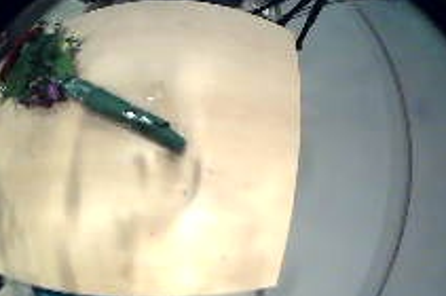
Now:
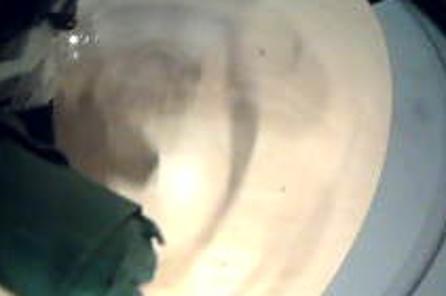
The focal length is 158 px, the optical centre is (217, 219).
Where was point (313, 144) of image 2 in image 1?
[249, 125]
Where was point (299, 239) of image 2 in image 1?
[251, 168]
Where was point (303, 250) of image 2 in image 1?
[256, 176]
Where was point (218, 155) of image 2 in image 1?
[209, 127]
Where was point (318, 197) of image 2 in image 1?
[257, 148]
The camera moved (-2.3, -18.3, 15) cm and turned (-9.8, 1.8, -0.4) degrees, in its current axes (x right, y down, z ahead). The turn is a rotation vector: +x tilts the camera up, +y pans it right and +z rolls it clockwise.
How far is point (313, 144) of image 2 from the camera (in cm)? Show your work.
Match in image 1: (249, 125)
Lens distortion: too large to triangulate
Depth by eye ≈ 11.5 cm
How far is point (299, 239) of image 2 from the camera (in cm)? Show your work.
Match in image 1: (251, 168)
Lens distortion: too large to triangulate
Depth by eye ≈ 15.4 cm
